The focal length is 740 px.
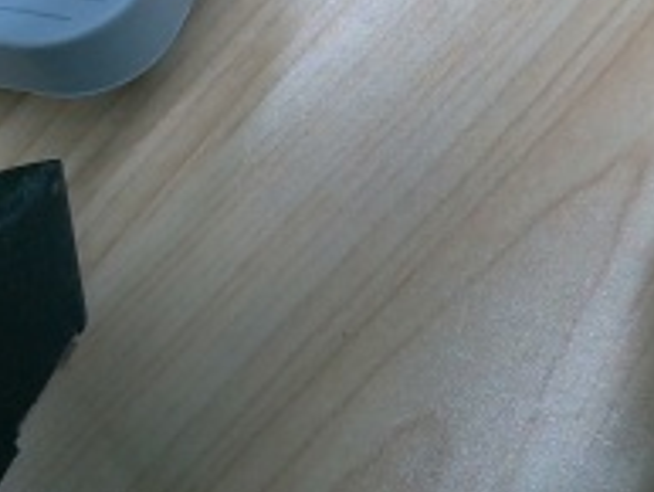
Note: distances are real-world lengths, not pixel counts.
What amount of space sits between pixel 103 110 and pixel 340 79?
0.037 m

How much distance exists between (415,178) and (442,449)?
0.126 ft

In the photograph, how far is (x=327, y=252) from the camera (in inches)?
4.10

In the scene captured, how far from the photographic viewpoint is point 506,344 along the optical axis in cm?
9.8

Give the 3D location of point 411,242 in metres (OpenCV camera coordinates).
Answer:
(0.012, -0.001, 0.104)

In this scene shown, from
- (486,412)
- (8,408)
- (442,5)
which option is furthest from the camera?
(442,5)

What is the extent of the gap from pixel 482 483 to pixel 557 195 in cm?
4.2

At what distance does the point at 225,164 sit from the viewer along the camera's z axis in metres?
0.110

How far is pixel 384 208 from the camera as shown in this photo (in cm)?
10.6

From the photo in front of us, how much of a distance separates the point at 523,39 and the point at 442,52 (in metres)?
0.014

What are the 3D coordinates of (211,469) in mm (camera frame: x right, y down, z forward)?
(-14, 28, 94)

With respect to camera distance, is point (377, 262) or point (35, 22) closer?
point (35, 22)

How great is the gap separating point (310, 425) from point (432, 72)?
0.186 feet

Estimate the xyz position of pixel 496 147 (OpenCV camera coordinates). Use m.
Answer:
(0.026, -0.015, 0.109)

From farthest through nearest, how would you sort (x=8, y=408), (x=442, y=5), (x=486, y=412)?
(x=442, y=5)
(x=486, y=412)
(x=8, y=408)

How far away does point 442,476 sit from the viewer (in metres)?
0.093

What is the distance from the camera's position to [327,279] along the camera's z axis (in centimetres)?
10.3

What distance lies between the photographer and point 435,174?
0.353 ft

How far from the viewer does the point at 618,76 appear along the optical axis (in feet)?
0.369

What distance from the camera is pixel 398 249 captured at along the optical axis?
104 millimetres

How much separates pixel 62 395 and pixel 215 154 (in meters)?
0.040

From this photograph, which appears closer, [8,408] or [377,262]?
[8,408]

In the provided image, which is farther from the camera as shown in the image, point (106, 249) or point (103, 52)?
point (106, 249)
